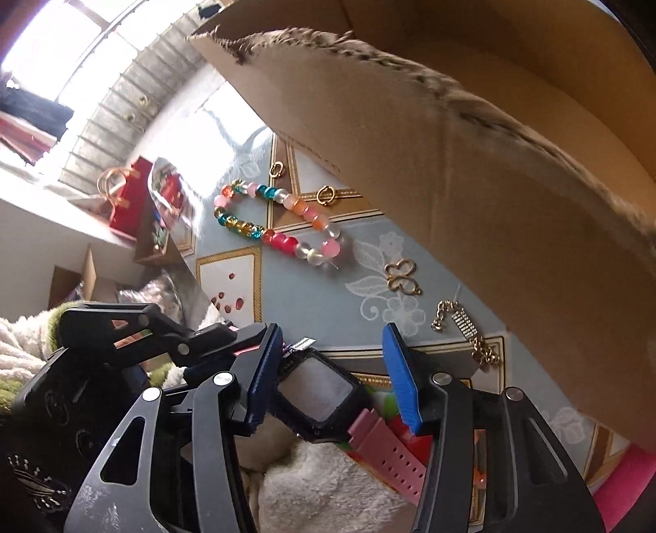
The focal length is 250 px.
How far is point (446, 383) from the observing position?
0.07 meters

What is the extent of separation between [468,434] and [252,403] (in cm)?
6.4

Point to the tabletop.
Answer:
(311,295)

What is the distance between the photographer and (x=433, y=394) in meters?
0.07

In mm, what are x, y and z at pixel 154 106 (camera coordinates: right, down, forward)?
(-1533, -1381, 1377)

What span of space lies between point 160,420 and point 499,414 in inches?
4.23

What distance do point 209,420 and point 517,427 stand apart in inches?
3.53

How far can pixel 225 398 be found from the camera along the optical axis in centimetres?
6.3

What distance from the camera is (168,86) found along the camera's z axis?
4.440 ft

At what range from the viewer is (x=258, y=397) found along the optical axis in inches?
2.81

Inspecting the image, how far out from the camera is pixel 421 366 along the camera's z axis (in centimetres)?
8.4

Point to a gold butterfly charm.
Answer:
(399,277)

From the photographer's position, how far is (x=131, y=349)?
0.13 meters

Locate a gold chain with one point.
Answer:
(467, 332)

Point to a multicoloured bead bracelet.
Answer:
(278,222)

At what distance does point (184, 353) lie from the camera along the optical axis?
14.7 centimetres

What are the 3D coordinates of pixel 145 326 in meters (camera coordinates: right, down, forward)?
(-0.141, 0.042, 0.145)
